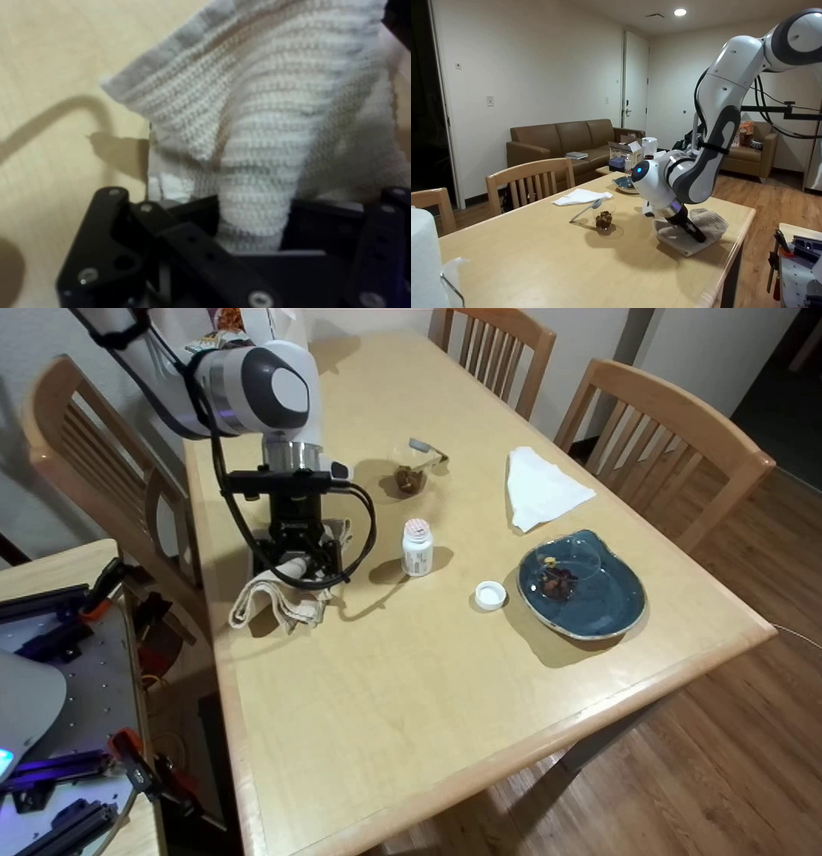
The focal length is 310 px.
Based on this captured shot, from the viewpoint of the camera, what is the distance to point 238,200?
12.1cm

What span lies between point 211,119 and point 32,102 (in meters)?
0.11

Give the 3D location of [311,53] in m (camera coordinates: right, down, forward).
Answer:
(0.038, -0.037, 0.117)

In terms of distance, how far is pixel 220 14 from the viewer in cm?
12.7

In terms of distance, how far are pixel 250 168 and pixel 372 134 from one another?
0.06 metres

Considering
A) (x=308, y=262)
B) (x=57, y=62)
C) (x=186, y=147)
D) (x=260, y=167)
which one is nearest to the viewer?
(x=308, y=262)

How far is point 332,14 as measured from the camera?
4.52 inches

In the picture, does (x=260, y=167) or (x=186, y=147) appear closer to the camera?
(x=260, y=167)

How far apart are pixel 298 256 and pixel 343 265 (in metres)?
0.01

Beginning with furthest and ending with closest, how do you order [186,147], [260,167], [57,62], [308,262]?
[57,62], [186,147], [260,167], [308,262]

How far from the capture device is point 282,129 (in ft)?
0.39

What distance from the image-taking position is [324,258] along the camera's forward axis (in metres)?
0.09

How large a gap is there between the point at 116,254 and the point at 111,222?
17 millimetres

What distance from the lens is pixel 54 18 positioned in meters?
0.19

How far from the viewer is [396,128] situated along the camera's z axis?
17.4 cm

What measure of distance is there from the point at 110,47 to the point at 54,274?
0.425 feet

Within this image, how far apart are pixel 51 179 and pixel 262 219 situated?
10.8 centimetres

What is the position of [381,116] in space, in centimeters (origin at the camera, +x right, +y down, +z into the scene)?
(7.4, -1.6, 13.9)

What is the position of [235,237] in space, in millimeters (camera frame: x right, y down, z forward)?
(11, 32, 122)

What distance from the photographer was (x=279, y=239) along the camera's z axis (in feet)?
0.41

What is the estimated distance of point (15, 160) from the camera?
0.16m

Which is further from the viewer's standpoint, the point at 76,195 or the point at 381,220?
the point at 76,195

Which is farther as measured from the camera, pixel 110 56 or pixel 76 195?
pixel 110 56
